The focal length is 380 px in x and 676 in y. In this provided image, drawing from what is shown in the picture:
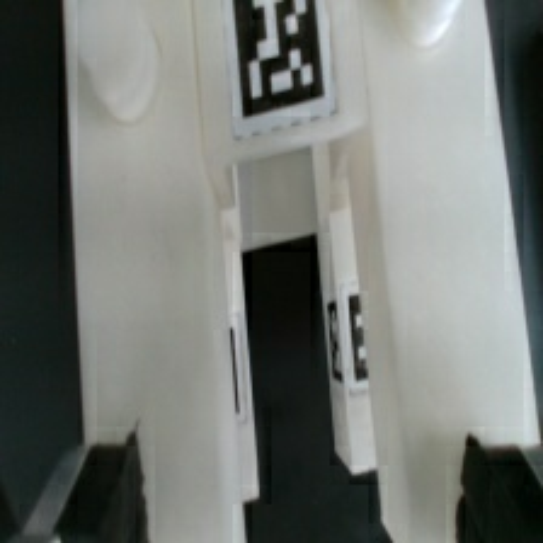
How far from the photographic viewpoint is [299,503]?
0.227m

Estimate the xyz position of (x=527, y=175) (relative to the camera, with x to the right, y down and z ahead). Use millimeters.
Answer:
(134, -27, 204)

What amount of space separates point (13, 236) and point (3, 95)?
3.9 cm

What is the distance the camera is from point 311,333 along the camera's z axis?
211mm

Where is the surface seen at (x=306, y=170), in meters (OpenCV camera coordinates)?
(0.016, -0.028, 0.194)

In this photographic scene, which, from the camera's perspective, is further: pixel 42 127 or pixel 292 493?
pixel 292 493

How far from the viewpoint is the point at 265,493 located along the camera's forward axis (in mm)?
224

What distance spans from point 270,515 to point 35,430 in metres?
0.133

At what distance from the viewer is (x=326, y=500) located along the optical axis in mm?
228

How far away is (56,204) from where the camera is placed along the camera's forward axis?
0.194 meters

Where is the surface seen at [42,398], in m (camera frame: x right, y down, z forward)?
(-0.126, 0.040, 0.207)

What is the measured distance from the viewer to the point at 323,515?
0.229 metres

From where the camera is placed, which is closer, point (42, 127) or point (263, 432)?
point (42, 127)

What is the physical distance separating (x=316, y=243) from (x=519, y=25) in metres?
0.118

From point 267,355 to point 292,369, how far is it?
15 millimetres

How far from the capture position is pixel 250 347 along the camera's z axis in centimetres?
20.9

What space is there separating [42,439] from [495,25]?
10.51 inches

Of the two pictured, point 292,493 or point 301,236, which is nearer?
point 301,236

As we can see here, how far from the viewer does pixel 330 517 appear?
23.0 centimetres

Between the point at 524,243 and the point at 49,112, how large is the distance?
0.249 m

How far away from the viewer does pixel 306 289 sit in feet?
0.676
